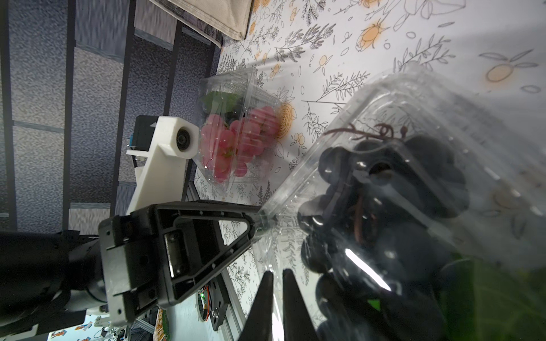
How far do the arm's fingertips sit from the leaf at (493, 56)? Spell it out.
Six inches.
